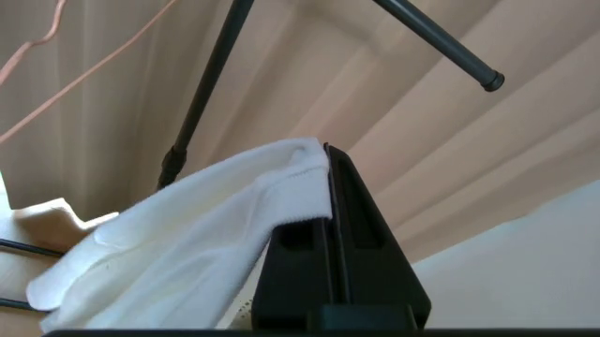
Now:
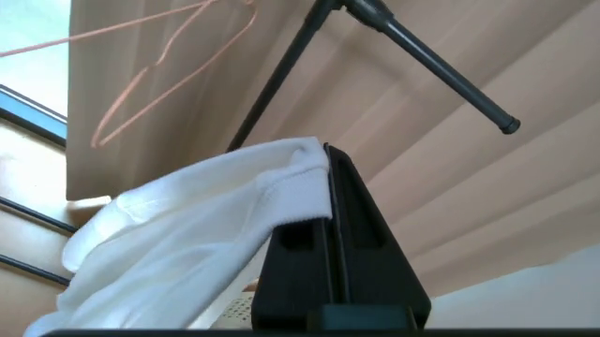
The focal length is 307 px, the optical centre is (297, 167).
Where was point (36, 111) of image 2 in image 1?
out of view
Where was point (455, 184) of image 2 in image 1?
[433, 148]
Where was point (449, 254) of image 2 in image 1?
[432, 218]
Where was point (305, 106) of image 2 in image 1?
[265, 80]
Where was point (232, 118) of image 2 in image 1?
[185, 102]
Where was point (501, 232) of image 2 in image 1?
[481, 191]
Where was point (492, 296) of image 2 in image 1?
[475, 252]
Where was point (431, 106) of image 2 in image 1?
[404, 66]
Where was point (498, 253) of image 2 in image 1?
[479, 211]
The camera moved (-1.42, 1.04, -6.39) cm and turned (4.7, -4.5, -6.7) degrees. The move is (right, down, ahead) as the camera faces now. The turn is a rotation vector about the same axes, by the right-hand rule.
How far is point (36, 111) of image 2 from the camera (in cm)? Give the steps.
In image 1: out of view, so can't triangulate
Depth by eye: about 120.7 cm
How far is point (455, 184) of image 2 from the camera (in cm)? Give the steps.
In image 1: (433, 148)
Lens distortion: small
Corrected for the turn = (433, 148) rotated by (-4.7, 4.5, 6.7) degrees = (463, 191)
Shift in x = 463 - 455 = 8 px, too small to triangulate
Depth by eye: about 75.9 cm
